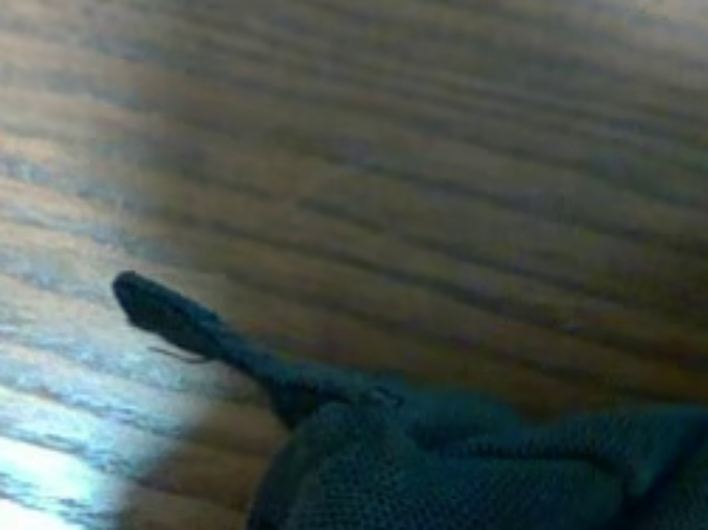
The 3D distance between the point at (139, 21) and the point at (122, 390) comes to 0.073m.
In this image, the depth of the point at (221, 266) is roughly 0.181m.
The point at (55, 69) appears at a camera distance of 0.177m.
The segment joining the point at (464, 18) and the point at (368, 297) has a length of 0.059m.
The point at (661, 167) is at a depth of 0.190m.
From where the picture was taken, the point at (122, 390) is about 0.180m away.
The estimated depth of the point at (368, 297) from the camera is 0.185m.
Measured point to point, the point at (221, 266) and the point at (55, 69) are 0.051m apart.
